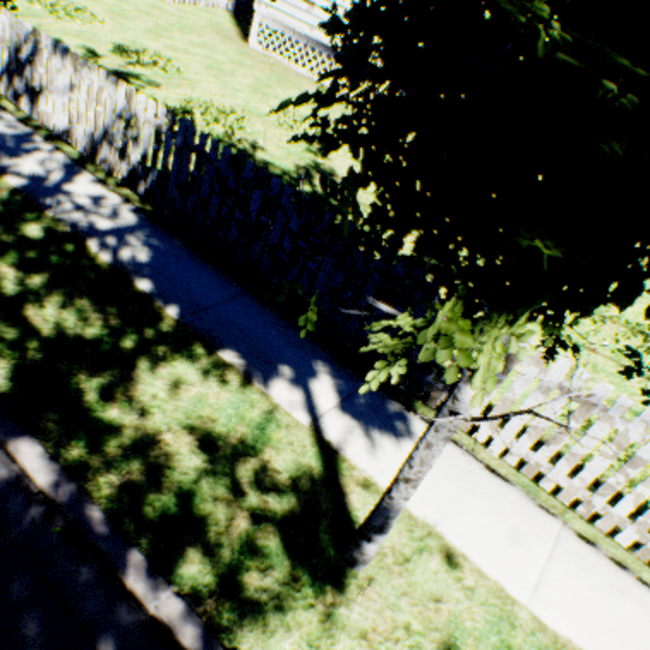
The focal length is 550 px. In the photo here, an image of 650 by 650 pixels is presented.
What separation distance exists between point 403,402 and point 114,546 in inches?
129

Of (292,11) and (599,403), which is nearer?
(599,403)

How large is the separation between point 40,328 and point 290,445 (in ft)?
8.15

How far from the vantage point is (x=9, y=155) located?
7.14 meters

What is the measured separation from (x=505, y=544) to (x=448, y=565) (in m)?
0.68

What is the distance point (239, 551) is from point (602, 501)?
3.47 m

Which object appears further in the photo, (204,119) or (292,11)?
(292,11)

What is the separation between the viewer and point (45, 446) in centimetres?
379

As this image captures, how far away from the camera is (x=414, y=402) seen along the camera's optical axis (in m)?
5.79

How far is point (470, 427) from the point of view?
5.94 metres

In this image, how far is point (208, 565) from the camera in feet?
11.5

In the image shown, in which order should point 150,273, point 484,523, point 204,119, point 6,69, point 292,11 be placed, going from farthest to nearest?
point 292,11 → point 204,119 → point 6,69 → point 150,273 → point 484,523

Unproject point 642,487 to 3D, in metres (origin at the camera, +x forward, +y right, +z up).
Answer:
(4.93, 2.74, -1.45)

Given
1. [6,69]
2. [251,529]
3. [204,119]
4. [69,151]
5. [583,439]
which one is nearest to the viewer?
[251,529]

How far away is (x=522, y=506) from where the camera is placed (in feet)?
16.6

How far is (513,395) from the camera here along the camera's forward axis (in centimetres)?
534

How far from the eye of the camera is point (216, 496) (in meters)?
3.97

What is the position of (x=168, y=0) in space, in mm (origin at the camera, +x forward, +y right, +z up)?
(19622, -5479, 11015)

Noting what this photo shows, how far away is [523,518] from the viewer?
16.2ft

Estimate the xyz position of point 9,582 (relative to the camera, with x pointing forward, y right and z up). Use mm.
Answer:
(3069, -1938, -1582)

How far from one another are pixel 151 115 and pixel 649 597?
7308mm

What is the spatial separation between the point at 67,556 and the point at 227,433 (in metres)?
1.58
